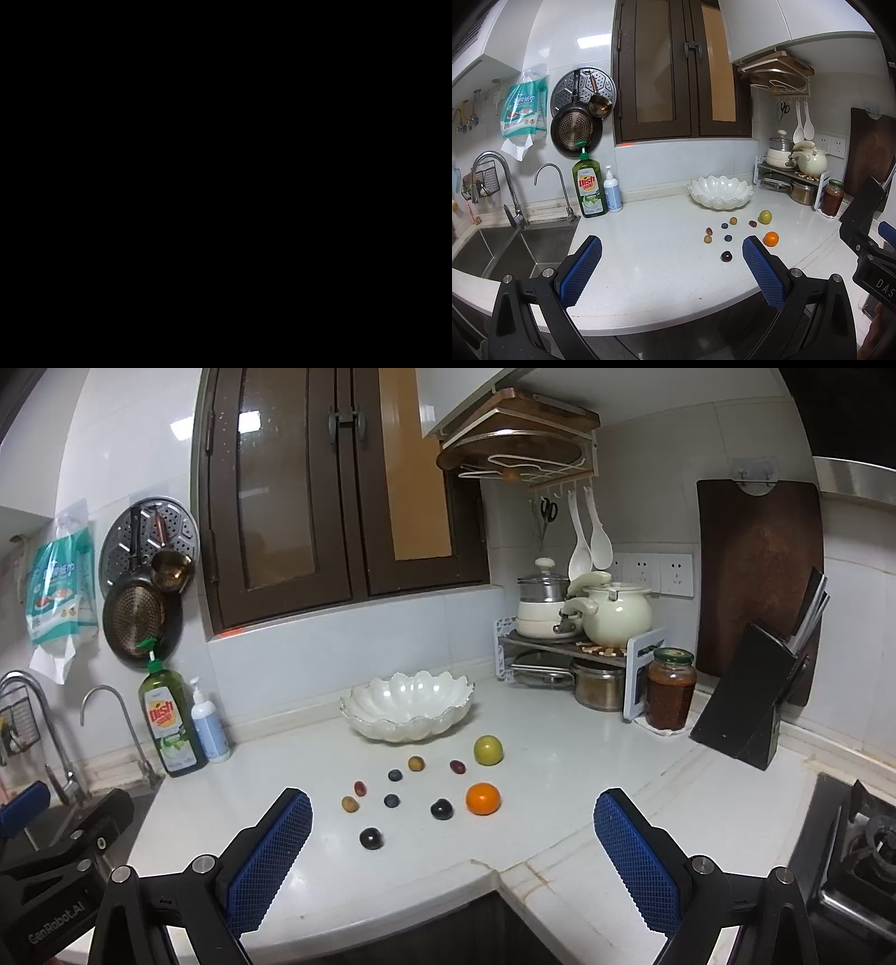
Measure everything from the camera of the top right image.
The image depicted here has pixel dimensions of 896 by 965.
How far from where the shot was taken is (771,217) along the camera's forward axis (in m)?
0.563

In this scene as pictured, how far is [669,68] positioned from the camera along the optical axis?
68.7cm

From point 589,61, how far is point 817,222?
1.132 meters

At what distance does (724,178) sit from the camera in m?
0.819

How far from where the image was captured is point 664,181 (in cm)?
79.1

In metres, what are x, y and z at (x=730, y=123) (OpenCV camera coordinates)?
(0.322, -0.358, 0.860)

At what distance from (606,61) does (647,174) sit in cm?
54.7

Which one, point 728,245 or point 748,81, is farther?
point 748,81

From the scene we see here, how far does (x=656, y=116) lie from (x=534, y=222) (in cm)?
77.4

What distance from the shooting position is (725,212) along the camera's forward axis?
2.060ft

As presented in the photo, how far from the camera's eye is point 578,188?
1.882 ft

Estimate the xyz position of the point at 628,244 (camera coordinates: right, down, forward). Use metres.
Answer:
(-0.128, 0.165, 0.477)

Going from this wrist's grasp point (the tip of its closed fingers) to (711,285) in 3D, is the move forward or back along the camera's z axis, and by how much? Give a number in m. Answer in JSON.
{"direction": "forward", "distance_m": 0.192}

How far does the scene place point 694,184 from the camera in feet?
2.569

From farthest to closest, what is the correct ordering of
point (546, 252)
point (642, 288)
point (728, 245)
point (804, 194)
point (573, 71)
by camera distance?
point (804, 194) → point (546, 252) → point (573, 71) → point (728, 245) → point (642, 288)

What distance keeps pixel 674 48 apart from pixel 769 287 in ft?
3.098

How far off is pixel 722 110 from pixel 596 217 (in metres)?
0.816

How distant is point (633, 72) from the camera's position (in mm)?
643

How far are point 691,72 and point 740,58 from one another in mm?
255

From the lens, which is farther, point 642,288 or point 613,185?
point 613,185

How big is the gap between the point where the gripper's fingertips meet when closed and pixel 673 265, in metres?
0.303

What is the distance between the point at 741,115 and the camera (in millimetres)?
863

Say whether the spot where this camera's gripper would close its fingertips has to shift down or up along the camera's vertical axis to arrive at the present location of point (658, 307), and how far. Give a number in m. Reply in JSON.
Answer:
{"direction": "down", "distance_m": 0.201}

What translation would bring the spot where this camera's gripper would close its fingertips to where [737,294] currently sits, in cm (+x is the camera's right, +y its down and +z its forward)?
(13.6, 18.8, 16.0)

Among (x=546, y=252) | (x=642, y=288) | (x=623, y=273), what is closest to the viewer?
(x=642, y=288)

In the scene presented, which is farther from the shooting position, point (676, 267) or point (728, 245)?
point (728, 245)

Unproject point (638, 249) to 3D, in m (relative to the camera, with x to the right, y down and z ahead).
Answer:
(-0.095, 0.172, 0.456)
